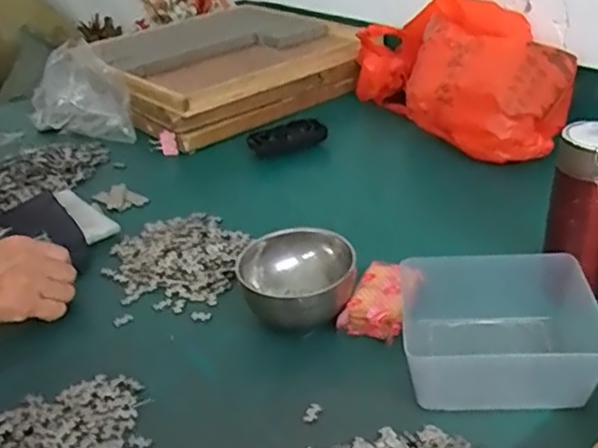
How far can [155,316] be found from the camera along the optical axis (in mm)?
660

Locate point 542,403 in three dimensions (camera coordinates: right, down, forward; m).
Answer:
(0.188, 0.139, 0.495)

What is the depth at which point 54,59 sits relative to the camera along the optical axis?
107.9cm

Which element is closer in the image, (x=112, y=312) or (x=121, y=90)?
(x=112, y=312)

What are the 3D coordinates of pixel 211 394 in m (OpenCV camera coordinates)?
(-0.076, 0.151, 0.584)

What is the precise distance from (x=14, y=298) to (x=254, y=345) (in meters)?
0.221

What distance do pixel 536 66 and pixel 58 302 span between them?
0.610 metres

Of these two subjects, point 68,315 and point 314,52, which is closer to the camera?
point 68,315

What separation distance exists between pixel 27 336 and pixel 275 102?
21.19 inches

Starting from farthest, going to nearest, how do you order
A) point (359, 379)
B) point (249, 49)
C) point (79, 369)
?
point (249, 49)
point (79, 369)
point (359, 379)

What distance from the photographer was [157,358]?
615mm

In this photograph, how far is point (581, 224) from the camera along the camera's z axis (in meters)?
0.560

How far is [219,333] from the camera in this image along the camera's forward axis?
2.066 feet

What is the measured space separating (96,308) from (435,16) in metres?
0.625

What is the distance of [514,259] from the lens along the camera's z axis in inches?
22.36

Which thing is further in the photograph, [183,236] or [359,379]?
[183,236]

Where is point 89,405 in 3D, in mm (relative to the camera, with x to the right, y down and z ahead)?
(-171, 149, 550)

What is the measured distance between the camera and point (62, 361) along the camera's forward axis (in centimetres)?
62.4

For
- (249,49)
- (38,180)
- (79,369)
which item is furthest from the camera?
(249,49)

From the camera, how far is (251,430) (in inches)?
21.96

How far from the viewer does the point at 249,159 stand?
91.6 cm

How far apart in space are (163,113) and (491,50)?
1.526 ft

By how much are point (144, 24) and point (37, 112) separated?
50.2 cm
